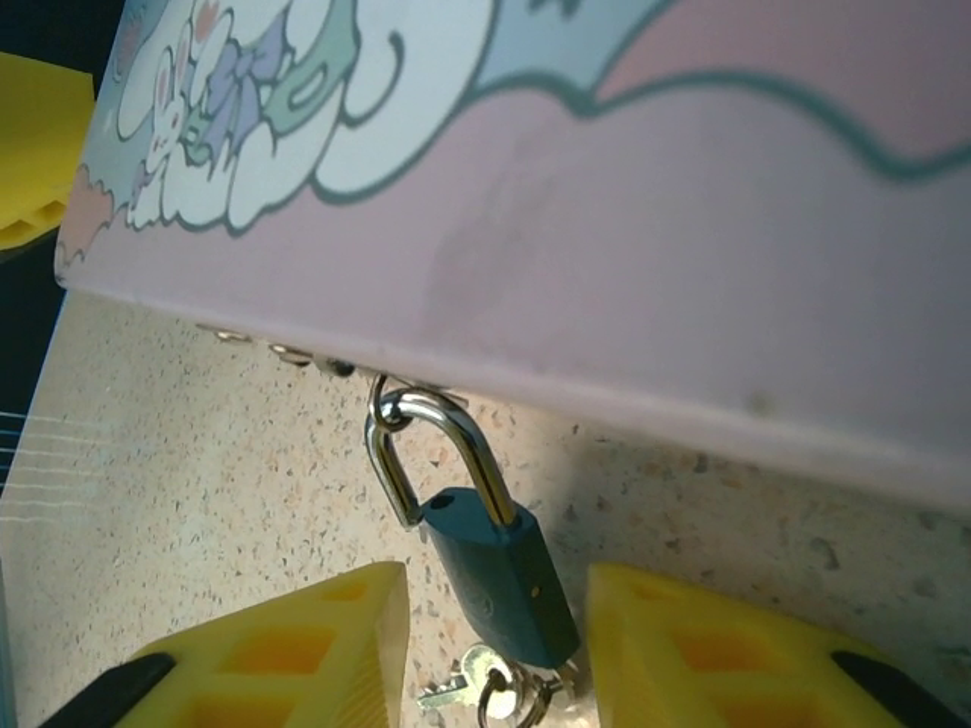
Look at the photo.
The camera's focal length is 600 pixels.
Q: Reading the image from its top edge downward, does the small key located at (474,686) come after the small blue padlock located at (493,569)?
A: yes
Q: Which is safer from a crop that removes the bottom part of the photo, the small blue padlock located at (493,569) or the small key located at (474,686)?
A: the small blue padlock
